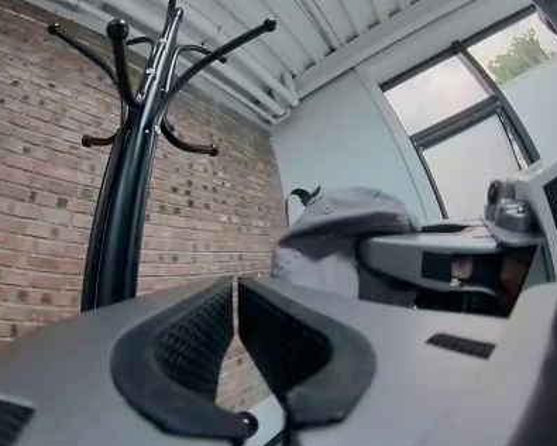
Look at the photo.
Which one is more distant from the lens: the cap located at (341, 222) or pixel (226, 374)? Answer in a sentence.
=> Pixel (226, 374) sits farther back.
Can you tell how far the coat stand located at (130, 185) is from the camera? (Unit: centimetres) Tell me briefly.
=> About 19 cm from the camera.
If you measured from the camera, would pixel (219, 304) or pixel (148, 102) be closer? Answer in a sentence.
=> Pretty sure it's pixel (219, 304).
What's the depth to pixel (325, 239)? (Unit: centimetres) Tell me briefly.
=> 18 cm.
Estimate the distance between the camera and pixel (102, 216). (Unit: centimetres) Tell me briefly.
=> Close to 17 cm.
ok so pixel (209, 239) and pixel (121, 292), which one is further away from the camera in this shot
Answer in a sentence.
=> Pixel (209, 239) is more distant.
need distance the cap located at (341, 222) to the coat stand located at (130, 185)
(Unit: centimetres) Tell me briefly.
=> Around 21 cm, point to point.
